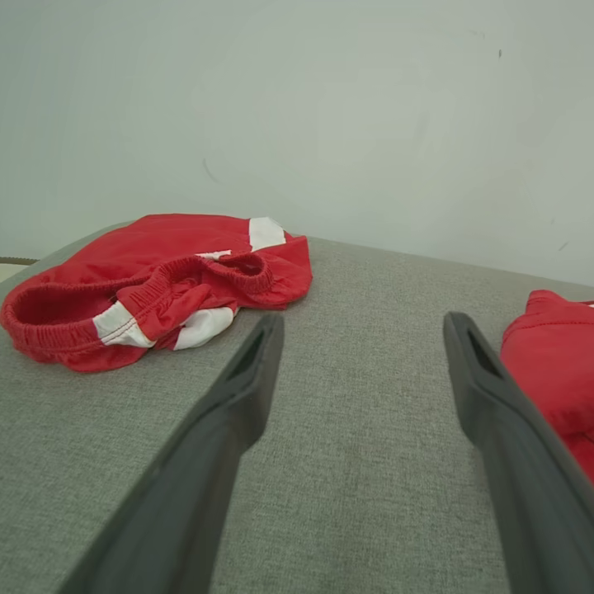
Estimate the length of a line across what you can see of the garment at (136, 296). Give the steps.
Physical span ≈ 23.9 cm
Endpoints: (17, 348), (285, 232)
Apparent span = √((285 − 17)² + (348 − 232)²) = 292 px
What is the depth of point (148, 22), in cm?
52.5
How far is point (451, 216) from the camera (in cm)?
60.6
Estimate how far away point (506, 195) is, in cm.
58.6
